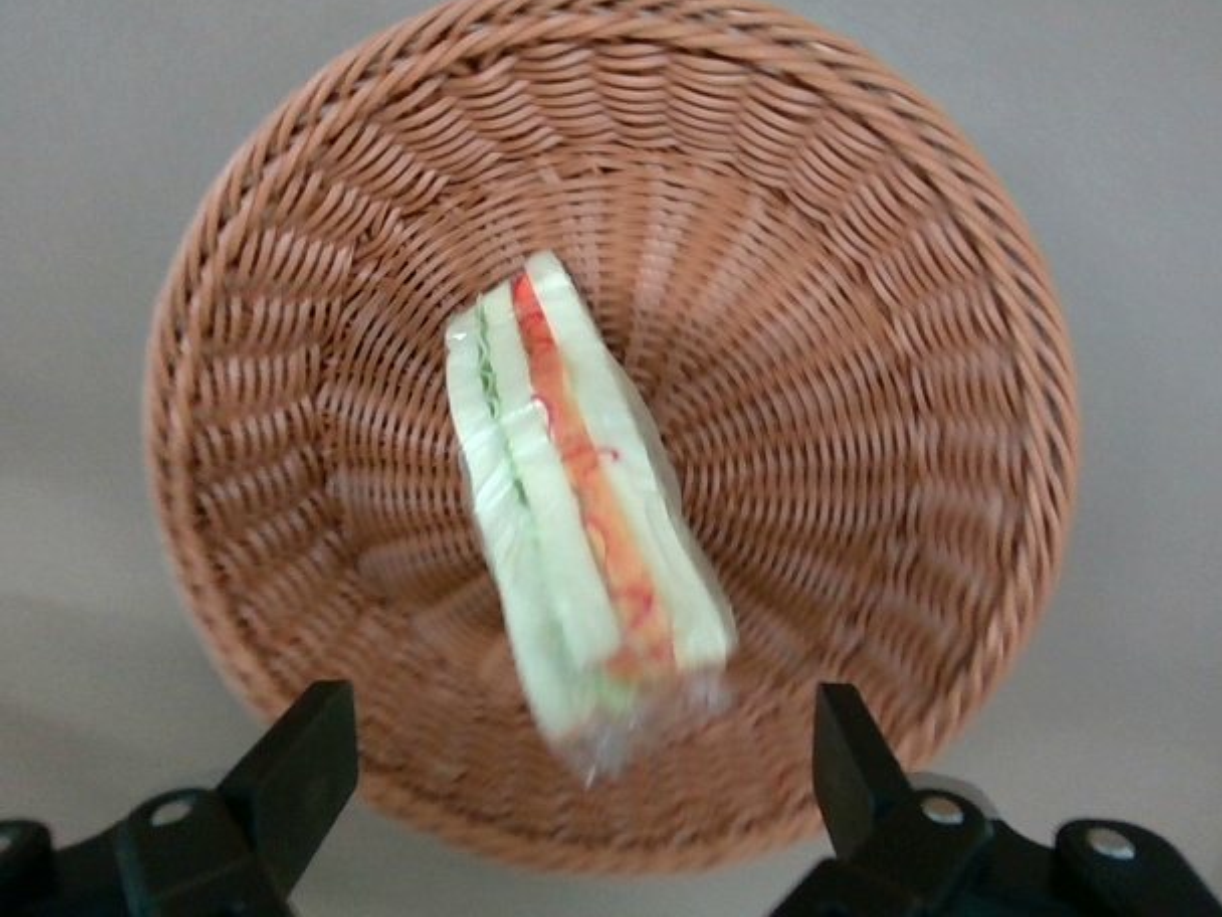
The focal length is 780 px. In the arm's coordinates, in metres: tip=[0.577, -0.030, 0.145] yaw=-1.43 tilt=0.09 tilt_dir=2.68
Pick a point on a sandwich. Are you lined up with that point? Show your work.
Sandwich: at (579, 519)
Going straight down, the gripper lands at: (599, 654)
Error right in the picture ≈ -0.007 m
Error up in the picture ≈ 0.024 m
Picture right, in the arm's axes = (cos(yaw), sin(yaw)) = (cos(-1.43), sin(-1.43)) = (0.140, -0.990)
Picture up, in the arm's axes = (-sin(yaw), cos(yaw)) = (0.990, 0.140)
Move = error right × picture right + error up × picture up = -0.007 × (0.140, -0.990) + 0.024 × (0.990, 0.140) = (0.023, 0.010) m
New position = tip + move = (0.577, -0.030) + (0.023, 0.010) = (0.600, -0.020) m
Distance to move = √(0.023² + 0.010²) = 0.025 m
Lined up (within 0.02 m)? 0.025 ≥ 0.02, so no
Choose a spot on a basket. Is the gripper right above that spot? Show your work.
Basket: at (865, 254)
Going straight down, the gripper lands at: (599, 654)
Error right in the picture ≈ 0.080 m
Error up in the picture ≈ 0.090 m
Picture right, in the arm's axes = (cos(yaw), sin(yaw)) = (cos(-1.43), sin(-1.43)) = (0.140, -0.990)
Picture up, in the arm's axes = (-sin(yaw), cos(yaw)) = (0.990, 0.140)
Move = error right × picture right + error up × picture up = 0.080 × (0.140, -0.990) + 0.090 × (0.990, 0.140) = (0.100, -0.067) m
New position = tip + move = (0.577, -0.030) + (0.100, -0.067) = (0.677, -0.097) m
Distance to move = √(0.100² + (-0.067)²) = 0.120 m
Lined up (within 0.02 m)? 0.120 ≥ 0.02, so no
